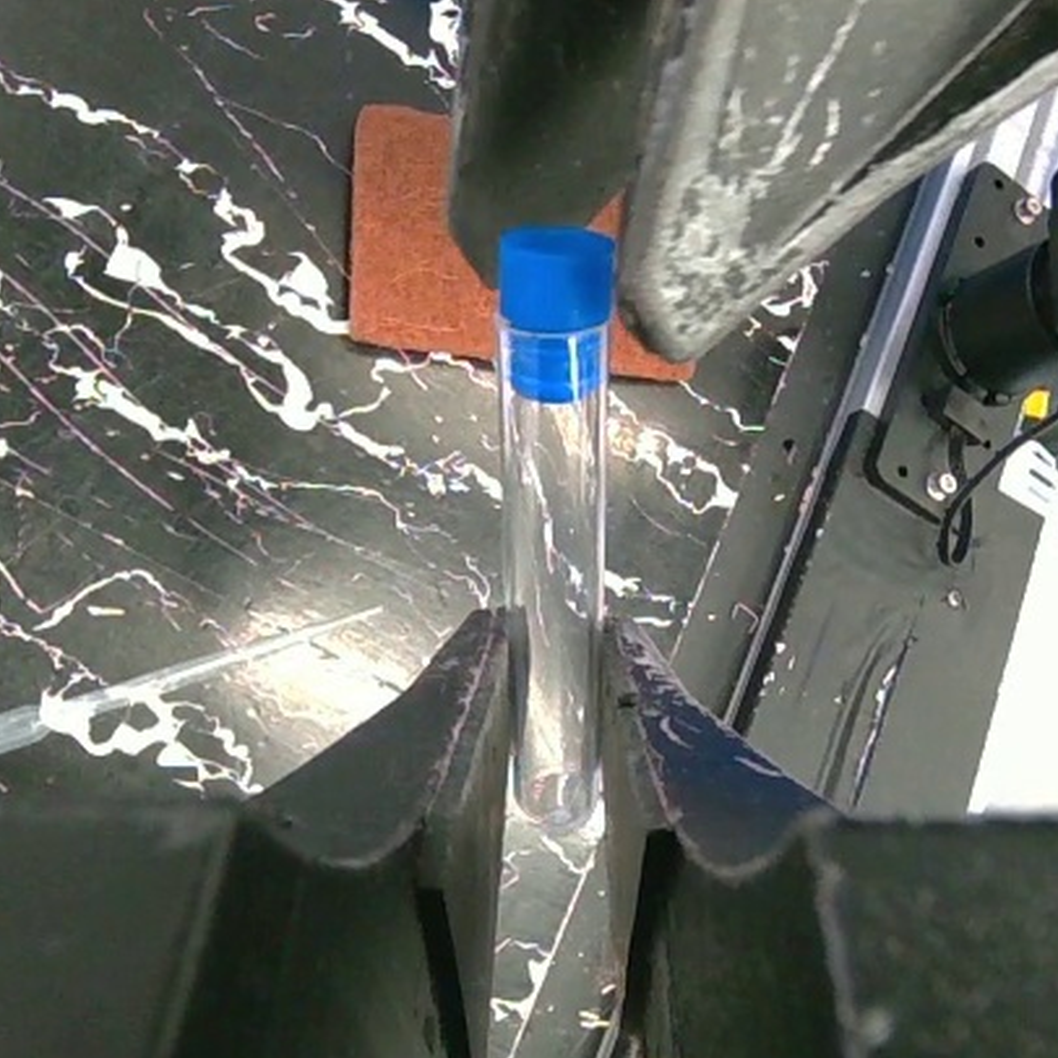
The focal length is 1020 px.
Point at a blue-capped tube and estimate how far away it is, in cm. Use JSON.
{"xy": [553, 269], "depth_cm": 10.4}
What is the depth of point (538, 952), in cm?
37.7
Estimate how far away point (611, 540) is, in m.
0.419
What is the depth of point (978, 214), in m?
0.522
